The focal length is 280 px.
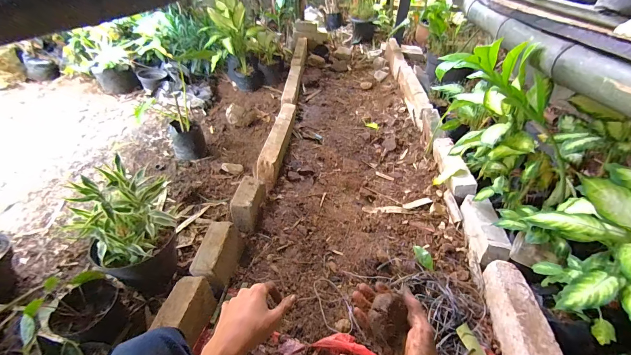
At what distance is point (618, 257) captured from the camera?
510 mm

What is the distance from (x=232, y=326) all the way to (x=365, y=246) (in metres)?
0.70

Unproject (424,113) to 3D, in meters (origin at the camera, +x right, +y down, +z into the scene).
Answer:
(0.582, -0.343, 1.496)

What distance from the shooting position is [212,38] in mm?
1839

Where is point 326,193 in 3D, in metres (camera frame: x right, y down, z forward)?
(0.050, 0.069, 1.220)

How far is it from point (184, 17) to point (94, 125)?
0.96m

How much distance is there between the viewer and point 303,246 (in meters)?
0.99

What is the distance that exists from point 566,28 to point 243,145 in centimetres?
128.7

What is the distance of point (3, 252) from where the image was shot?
0.79 meters

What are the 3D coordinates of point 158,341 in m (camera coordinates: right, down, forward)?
(-0.217, 0.227, 0.387)

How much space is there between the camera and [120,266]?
759 mm

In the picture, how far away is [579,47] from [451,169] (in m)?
0.67

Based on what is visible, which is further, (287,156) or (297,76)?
(297,76)

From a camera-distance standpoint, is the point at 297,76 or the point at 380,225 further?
the point at 297,76

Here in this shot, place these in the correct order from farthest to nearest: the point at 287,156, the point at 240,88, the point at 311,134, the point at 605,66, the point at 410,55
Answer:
the point at 410,55 → the point at 240,88 → the point at 311,134 → the point at 287,156 → the point at 605,66

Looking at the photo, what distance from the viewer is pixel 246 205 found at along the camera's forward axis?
0.95 m

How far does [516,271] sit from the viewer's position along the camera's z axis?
0.78 m

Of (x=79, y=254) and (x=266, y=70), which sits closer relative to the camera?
(x=79, y=254)

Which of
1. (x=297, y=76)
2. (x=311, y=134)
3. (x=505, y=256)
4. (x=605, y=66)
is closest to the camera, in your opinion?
(x=605, y=66)

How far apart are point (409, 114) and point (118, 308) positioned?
163.6 cm

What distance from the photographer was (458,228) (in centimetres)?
100.2

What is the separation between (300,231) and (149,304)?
0.52 m

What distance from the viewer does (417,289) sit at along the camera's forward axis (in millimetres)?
862
